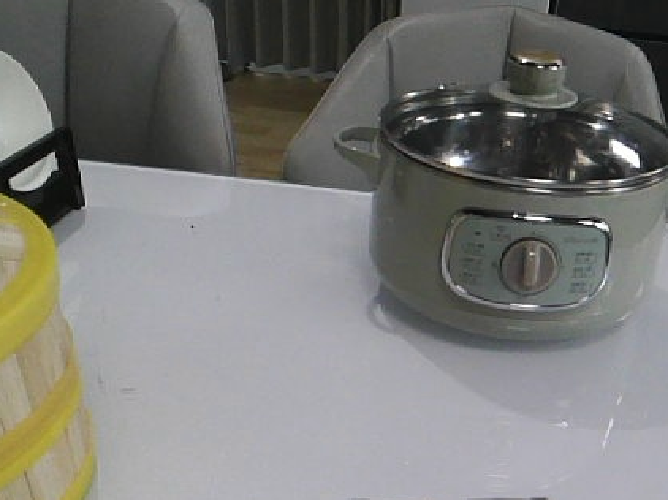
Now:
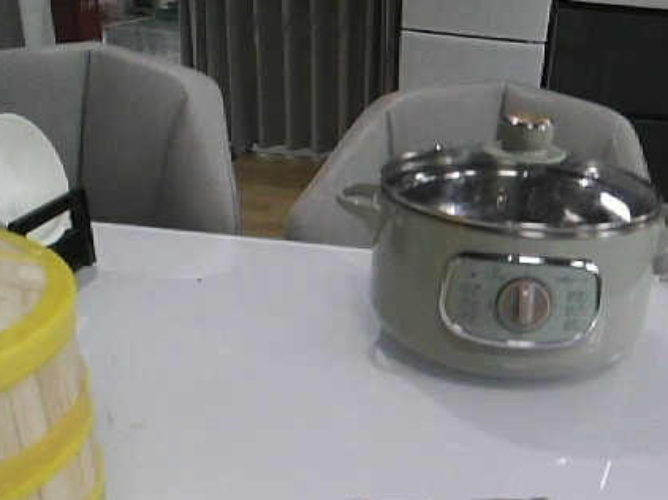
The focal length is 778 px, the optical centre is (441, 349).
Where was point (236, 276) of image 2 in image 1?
[231, 222]
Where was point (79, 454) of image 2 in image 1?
[67, 429]
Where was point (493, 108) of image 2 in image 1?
[500, 37]
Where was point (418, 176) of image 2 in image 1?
[420, 118]
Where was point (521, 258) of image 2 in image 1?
[527, 216]
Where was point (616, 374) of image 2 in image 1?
[623, 332]
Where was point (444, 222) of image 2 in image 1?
[446, 175]
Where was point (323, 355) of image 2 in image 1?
[321, 311]
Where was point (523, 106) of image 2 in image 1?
[531, 35]
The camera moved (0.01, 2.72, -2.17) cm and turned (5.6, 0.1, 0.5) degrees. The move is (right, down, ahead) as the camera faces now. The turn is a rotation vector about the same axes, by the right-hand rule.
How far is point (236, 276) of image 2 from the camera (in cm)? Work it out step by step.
Match in image 1: (231, 222)
Lens distortion: small
With the camera's turn undone = (231, 222) rotated by (-5.6, -0.1, -0.5) degrees = (231, 301)
Shift in y = 301 - 276 = 25 px
Pixels from centre = 301 - 349 = -48 px
Depth = (focal length * move down - pixels from centre * move ahead) / shift = (778 * 2.72 - (-48) * (-2.17)) / 25 = (2116.16 - 104.16) / 25 = 2012 / 25 = 80.5 cm
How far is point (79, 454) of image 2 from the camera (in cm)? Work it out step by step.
Match in image 1: (67, 429)
Lens distortion: small
With the camera's turn undone = (67, 429) rotated by (-5.6, -0.1, -0.5) degrees = (61, 510)
Shift in y = 510 - 454 = 56 px
Pixels from centre = 510 - 349 = 161 px
Depth = (focal length * move down - pixels from centre * move ahead) / shift = (778 * 2.72 - 161 * (-2.17)) / 56 = (2116.16 - (-349.37)) / 56 = 2465.53 / 56 = 44.0 cm
